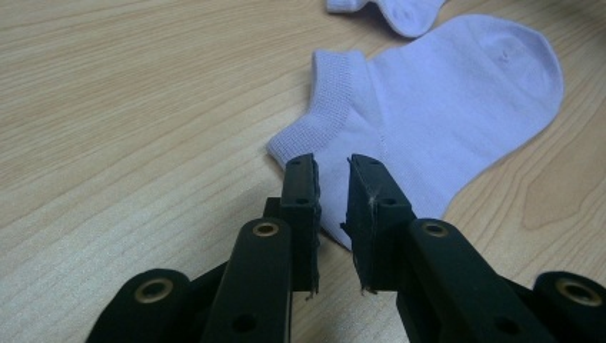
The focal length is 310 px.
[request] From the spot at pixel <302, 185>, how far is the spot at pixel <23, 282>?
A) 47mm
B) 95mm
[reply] B
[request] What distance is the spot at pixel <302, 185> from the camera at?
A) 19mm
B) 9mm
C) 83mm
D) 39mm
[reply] C
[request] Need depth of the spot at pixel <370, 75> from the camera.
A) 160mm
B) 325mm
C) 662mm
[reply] A
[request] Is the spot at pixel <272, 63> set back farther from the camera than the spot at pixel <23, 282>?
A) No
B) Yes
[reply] B
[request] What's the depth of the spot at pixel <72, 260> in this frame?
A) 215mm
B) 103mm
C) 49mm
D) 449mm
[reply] B
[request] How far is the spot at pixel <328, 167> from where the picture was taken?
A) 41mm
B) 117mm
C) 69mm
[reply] B
